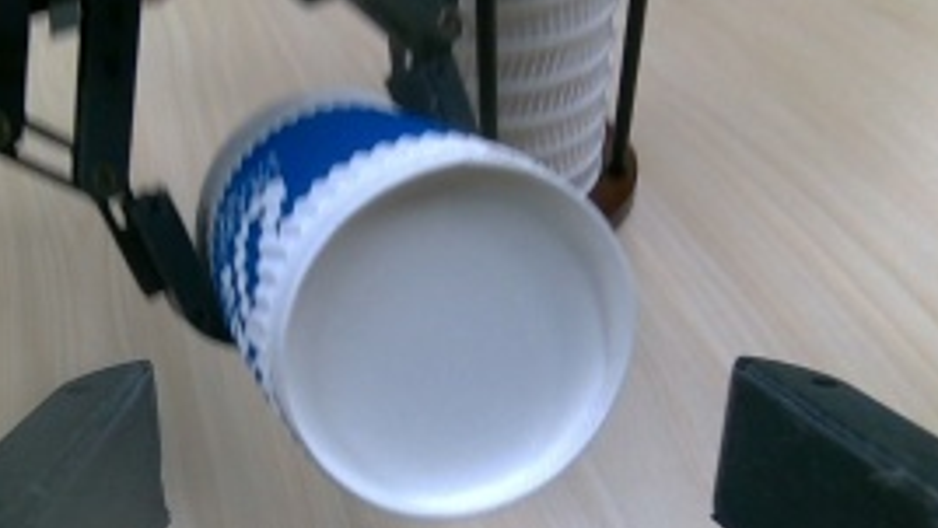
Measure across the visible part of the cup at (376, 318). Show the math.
True size ≈ 5.2 cm
Edges: (271, 397), (562, 179)
Size in the image = √((562 - 271)² + (397 - 179)²) = 364 px
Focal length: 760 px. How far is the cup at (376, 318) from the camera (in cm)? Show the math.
Depth = focal length × true size / size in the image = 760 × 5.2 / 364 = 10.9 cm
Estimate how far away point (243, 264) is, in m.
0.131
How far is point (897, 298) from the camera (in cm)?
27.8
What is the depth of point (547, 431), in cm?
12.4
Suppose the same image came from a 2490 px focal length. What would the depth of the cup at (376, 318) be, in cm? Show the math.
Depth = focal length × true size / size in the image = 2490 × 5.2 / 364 = 35.6 cm
